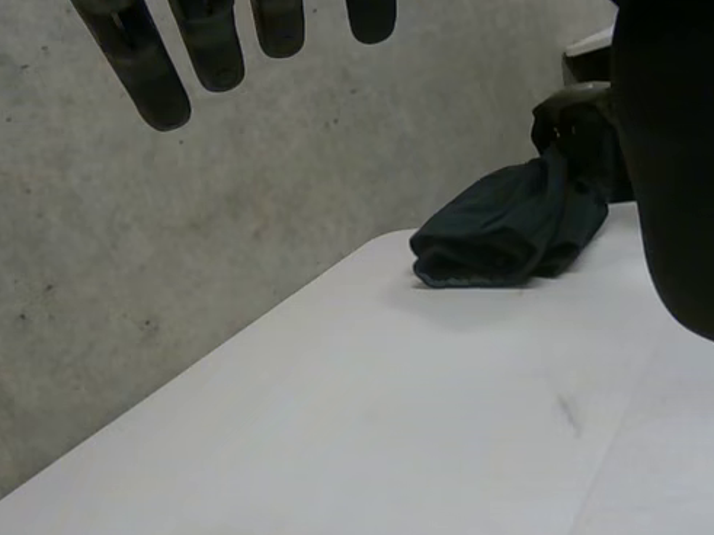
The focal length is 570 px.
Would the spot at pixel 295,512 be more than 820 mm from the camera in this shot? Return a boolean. false
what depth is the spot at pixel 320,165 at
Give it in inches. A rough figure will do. Roughly 36 in from the viewpoint.
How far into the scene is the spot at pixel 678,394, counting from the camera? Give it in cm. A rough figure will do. It's 37 cm away.
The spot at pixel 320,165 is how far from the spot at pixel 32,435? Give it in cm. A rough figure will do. About 54 cm.
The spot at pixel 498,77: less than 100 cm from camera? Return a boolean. false
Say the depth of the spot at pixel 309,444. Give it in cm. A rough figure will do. Approximately 47 cm.
